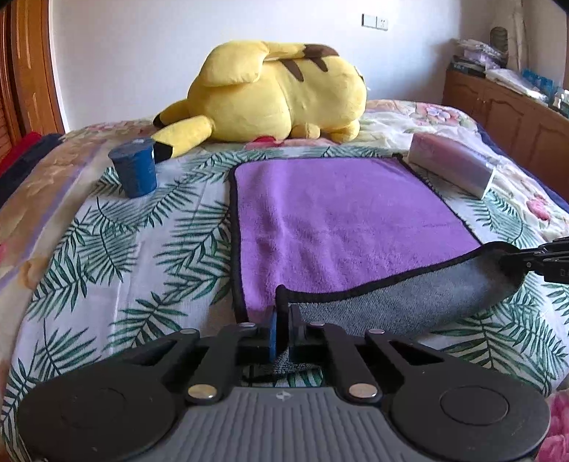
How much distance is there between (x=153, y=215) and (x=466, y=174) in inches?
18.19

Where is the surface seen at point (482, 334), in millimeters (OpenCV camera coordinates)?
(168, 84, 173)

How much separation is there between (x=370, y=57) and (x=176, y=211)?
5.220ft

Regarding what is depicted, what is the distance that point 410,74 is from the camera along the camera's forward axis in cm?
140.6

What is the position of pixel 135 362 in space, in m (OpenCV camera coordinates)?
(-0.046, 0.039, 0.067)

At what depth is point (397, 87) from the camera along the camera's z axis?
146.3 centimetres

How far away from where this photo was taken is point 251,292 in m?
0.205

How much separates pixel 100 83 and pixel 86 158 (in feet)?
3.967

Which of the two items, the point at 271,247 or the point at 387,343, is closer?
the point at 387,343

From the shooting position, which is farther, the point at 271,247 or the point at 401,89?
the point at 401,89

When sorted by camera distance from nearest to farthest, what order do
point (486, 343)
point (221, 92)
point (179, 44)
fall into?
1. point (486, 343)
2. point (221, 92)
3. point (179, 44)

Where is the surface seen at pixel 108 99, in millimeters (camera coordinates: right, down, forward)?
(-1040, -806, 1233)

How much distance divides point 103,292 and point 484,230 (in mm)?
444

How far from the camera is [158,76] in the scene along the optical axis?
1.236 m

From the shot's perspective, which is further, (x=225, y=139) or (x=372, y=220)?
(x=225, y=139)

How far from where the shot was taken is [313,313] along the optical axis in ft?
0.581

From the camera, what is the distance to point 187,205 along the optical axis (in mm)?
314

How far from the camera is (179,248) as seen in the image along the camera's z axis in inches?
9.87

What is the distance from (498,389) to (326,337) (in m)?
0.061

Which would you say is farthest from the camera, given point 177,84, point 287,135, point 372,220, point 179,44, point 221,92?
point 177,84

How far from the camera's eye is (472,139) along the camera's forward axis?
0.701 metres

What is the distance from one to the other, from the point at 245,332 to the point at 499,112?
1699 millimetres

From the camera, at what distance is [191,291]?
0.672ft
